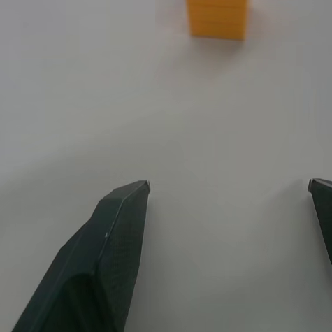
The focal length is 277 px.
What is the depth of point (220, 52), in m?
0.142
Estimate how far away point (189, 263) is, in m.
0.096
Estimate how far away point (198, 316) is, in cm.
8.8
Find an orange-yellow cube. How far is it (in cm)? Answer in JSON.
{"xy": [217, 18], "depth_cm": 14.2}
